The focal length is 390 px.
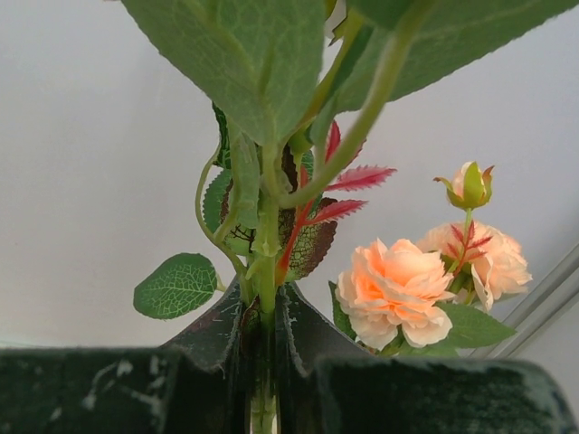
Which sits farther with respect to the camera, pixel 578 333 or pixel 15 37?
pixel 578 333

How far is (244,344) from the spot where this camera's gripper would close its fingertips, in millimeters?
72

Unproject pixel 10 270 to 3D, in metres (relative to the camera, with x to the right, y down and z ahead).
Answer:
(-0.345, 0.066, 0.466)

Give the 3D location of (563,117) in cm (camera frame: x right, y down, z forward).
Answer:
(25.9, -9.4, 37.6)

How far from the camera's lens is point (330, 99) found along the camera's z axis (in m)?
0.09

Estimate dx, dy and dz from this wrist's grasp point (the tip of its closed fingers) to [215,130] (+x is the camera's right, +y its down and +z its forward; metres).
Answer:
(-0.061, -0.103, 0.221)

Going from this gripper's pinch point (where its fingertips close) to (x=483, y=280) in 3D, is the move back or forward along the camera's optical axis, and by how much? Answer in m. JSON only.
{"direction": "forward", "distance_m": 0.109}

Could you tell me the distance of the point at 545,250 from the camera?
47.3 centimetres

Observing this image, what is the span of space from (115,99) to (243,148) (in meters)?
0.29

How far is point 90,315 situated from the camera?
1.703 feet

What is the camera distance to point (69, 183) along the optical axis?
398mm

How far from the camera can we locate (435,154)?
1.297ft

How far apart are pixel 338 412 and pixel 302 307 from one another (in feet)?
0.23

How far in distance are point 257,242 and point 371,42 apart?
0.06 meters

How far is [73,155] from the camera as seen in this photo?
37.8 cm

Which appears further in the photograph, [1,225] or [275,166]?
[1,225]

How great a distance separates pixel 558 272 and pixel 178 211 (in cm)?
45.7

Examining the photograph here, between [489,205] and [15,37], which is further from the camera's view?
[489,205]

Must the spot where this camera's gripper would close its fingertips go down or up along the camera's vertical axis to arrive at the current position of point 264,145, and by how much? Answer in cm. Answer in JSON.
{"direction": "up", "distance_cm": 3.9}

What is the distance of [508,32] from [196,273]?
0.13 m

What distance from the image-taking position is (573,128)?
1.256 ft

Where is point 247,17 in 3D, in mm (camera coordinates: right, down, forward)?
(-8, -37, 72)

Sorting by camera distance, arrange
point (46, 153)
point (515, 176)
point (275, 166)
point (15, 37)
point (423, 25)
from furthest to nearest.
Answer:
point (515, 176) → point (46, 153) → point (15, 37) → point (275, 166) → point (423, 25)

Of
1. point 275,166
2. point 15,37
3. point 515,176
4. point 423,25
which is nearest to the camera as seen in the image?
point 423,25

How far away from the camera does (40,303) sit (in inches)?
19.74

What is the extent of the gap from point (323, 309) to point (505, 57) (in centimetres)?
35.5

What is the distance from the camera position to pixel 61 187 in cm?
39.9
